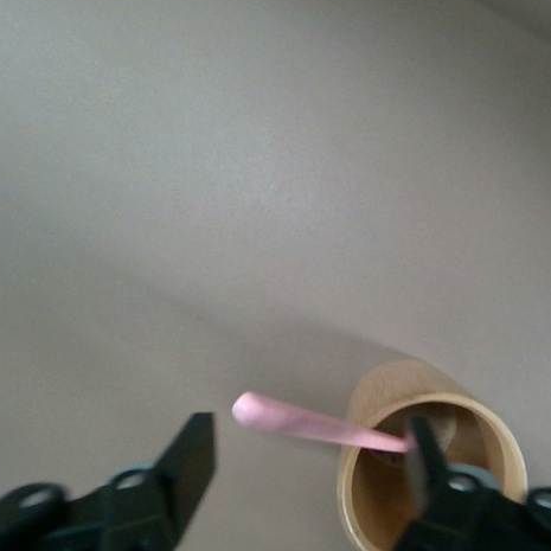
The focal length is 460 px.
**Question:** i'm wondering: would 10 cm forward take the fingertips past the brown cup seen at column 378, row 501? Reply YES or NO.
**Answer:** YES

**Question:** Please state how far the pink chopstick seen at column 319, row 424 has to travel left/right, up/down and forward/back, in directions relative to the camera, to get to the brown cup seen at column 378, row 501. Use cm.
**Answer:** right 2.7, down 7.0 and forward 8.5

